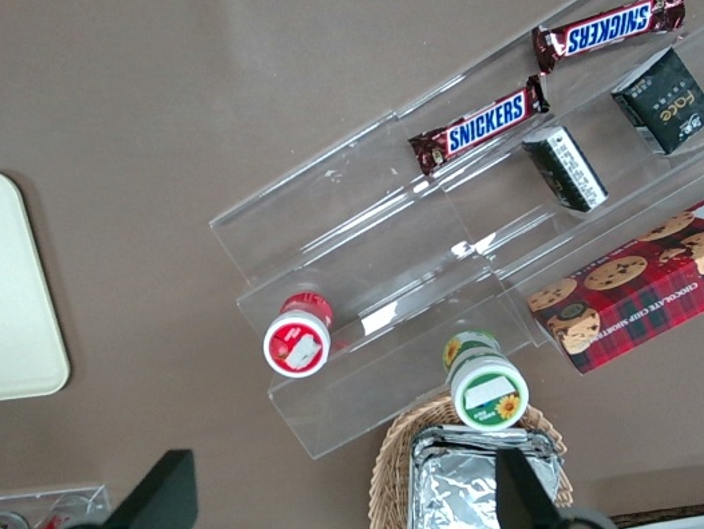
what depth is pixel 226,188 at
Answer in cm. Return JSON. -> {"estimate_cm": 57.2}
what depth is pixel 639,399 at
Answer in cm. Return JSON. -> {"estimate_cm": 60.7}
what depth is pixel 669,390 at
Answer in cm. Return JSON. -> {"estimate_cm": 60.2}
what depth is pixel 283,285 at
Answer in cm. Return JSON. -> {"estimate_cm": 55.7}
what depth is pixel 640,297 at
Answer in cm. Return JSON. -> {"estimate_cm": 37.0}
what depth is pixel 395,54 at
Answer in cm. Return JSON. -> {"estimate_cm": 53.8}
